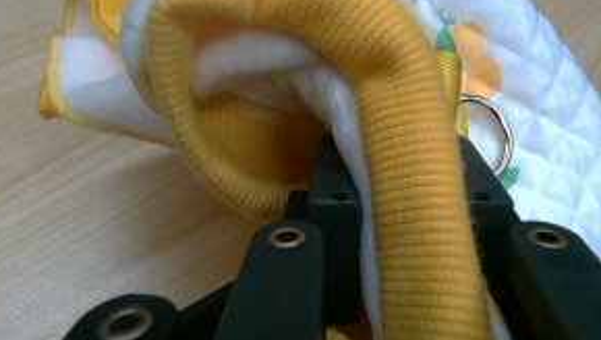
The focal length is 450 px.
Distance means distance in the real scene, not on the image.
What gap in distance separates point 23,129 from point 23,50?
0.152ft

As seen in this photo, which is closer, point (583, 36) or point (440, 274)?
point (440, 274)

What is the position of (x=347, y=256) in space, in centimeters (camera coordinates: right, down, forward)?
(0.8, 1.5, 7.9)

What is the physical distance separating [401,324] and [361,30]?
4.7 cm

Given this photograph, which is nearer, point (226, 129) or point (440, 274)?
point (440, 274)

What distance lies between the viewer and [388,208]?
7.2 cm

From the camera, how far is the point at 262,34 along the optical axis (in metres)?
0.08

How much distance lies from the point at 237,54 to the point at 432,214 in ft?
0.15

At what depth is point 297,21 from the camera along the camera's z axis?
0.254 ft

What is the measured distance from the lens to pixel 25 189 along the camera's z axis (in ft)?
0.63

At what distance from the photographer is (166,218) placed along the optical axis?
0.19 meters

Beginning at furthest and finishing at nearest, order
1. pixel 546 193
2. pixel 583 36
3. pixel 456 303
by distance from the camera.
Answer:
pixel 583 36, pixel 546 193, pixel 456 303

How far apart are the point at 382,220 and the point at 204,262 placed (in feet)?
0.41

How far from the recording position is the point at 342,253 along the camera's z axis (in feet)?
0.26

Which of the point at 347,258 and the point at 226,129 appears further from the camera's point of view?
the point at 226,129

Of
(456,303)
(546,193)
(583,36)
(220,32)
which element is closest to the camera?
(456,303)

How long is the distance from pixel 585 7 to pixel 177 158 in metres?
0.31

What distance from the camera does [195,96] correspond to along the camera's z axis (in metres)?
0.10

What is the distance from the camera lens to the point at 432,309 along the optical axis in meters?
0.07

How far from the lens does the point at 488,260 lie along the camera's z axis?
0.08 metres

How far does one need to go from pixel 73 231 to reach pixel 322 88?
142mm

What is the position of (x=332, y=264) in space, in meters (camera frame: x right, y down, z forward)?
(0.006, 0.016, 0.079)

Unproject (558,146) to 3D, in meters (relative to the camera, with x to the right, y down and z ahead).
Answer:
(0.068, -0.006, 0.112)
